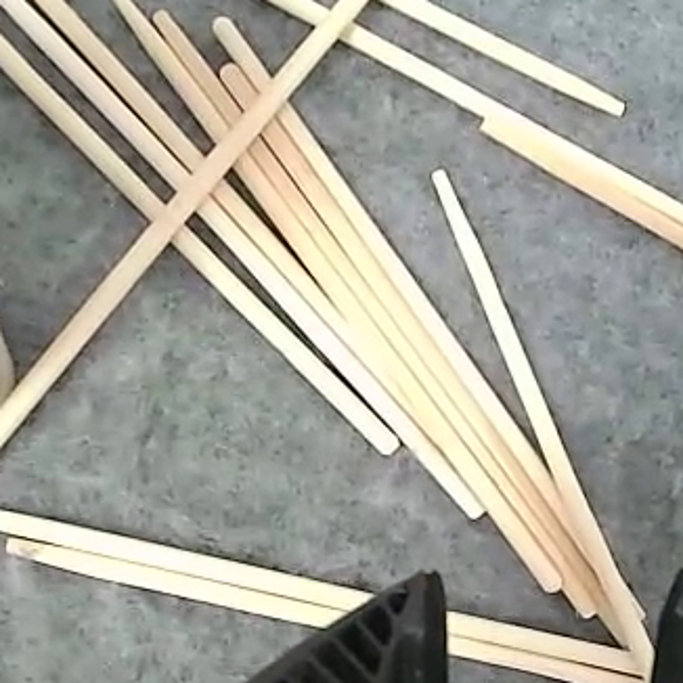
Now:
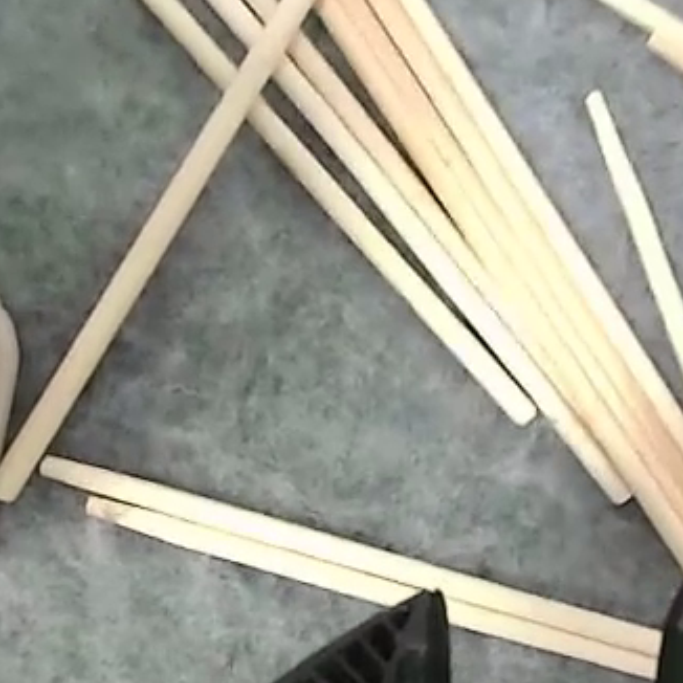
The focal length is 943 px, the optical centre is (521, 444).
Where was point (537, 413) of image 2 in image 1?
[400, 444]
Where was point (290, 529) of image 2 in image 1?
[188, 556]
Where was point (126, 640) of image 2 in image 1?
[47, 659]
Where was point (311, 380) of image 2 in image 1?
[202, 426]
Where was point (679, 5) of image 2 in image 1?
[508, 94]
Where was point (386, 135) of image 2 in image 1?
[258, 214]
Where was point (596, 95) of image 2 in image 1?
[440, 172]
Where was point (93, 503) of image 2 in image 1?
[12, 544]
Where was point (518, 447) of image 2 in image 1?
[385, 474]
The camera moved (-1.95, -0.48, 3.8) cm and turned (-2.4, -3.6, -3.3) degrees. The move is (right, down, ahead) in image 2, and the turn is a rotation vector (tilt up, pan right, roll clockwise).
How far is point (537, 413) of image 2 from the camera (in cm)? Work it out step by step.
Match in image 1: (400, 444)
Lens distortion: small
With the camera's turn undone = (400, 444) rotated by (2.4, 3.6, 3.3) degrees = (461, 399)
Disparity in x = 461 - 537 = -76 px
Pixels from centre = 461 - 521 = -60 px
Depth = (focal length × move right - pixels from centre × move ahead) / disparity = (943 × (-1.95) - (-60) × 3.8) / (-76) = (-1838.85 - (-228)) / (-76) = -1610.85 / (-76) = 21.2 cm
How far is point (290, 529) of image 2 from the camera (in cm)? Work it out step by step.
Match in image 1: (188, 556)
Lens distortion: small
With the camera's turn undone = (188, 556) rotated by (2.4, 3.6, 3.3) degrees = (250, 497)
Disparity in x = 250 - 290 = -40 px
Pixels from centre = 250 - 521 = -271 px
Depth = (focal length × move right - pixels from centre × move ahead) / disparity = (943 × (-1.95) - (-271) × 3.8) / (-40) = (-1838.85 - (-1029.8)) / (-40) = -809.05 / (-40) = 20.2 cm
